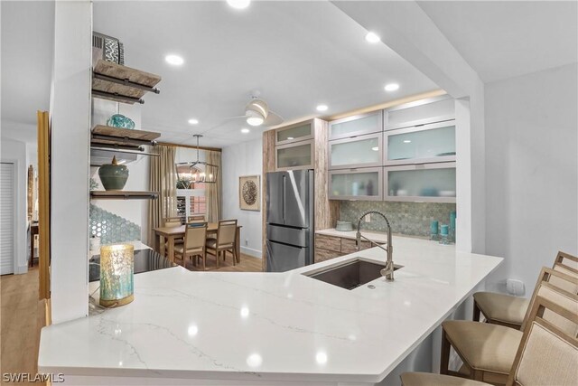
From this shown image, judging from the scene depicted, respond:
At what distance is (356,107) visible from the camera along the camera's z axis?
361cm

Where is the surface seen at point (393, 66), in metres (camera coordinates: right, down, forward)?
(0.89, -1.08, 2.42)

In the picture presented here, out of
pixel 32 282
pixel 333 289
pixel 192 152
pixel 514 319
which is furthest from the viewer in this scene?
pixel 192 152

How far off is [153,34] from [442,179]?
117 inches

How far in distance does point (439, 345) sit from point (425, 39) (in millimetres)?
1894

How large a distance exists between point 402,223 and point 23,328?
4455 millimetres

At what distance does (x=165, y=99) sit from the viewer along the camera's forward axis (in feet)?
10.8

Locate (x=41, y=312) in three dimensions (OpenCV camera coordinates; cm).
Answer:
(-297, 143, 340)

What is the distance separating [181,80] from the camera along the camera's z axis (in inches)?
107

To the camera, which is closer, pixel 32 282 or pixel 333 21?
pixel 333 21

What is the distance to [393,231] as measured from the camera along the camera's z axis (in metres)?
3.72

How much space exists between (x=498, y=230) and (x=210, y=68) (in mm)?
3013

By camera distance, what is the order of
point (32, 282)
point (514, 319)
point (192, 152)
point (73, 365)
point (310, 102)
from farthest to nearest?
point (192, 152)
point (32, 282)
point (310, 102)
point (514, 319)
point (73, 365)

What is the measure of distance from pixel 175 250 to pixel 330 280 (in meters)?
3.67

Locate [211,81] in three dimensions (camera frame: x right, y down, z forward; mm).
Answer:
(-747, -1075, 2736)

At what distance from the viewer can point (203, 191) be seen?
22.2 feet

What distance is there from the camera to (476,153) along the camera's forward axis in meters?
2.54

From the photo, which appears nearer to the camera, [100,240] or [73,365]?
[73,365]

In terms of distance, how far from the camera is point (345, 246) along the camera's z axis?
11.6 ft

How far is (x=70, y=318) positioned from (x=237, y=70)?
7.02 ft

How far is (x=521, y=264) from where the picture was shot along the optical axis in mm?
2551

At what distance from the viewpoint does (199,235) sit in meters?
4.75

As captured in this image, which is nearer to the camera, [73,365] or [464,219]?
[73,365]
